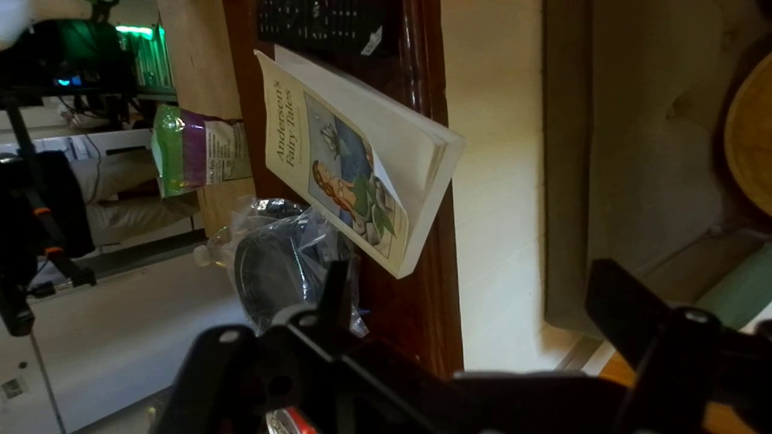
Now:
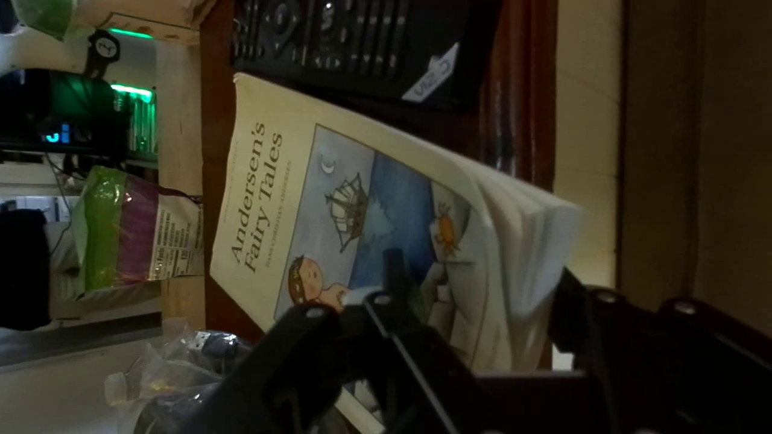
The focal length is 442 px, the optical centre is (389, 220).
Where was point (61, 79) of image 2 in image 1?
[68, 25]
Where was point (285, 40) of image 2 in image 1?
[293, 22]
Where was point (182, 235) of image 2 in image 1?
[225, 150]
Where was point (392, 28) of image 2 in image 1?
[351, 17]
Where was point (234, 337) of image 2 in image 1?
[283, 200]
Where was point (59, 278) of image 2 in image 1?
[94, 209]
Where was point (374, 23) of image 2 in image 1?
[342, 14]
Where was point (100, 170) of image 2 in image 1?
[163, 107]
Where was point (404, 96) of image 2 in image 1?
[361, 53]
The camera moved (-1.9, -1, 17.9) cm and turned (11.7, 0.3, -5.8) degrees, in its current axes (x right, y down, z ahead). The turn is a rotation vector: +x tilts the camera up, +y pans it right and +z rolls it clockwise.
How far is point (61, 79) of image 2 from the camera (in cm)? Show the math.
Same point in image 1: (68, 25)
Lens distortion: small
With the camera's turn undone = (68, 25) rotated by (-11.7, -0.3, 5.8) degrees = (103, 96)
Shift in x = 103 - 61 = 42 px
Pixels from centre = 103 - 389 = -286 px
Depth = (focal length * move right - pixels from centre * move ahead) / shift = (442 * (-1.9) - (-286) * 17.9) / 42 = (-839.8 - (-5119.4)) / 42 = 4279.6 / 42 = 101.9 cm
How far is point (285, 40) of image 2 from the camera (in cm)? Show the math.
Same point in image 1: (293, 22)
Lens distortion: small
With the camera's turn undone = (293, 22) rotated by (-11.7, -0.3, 5.8) degrees = (312, 114)
Shift in y = 114 - 40 = 74 px
Pixels from centre = 114 - 220 = -106 px
Depth = (focal length * move down - pixels from centre * move ahead) / shift = (442 * (-1) - (-106) * 17.9) / 74 = (-442 - (-1897.4)) / 74 = 1455.4 / 74 = 19.7 cm
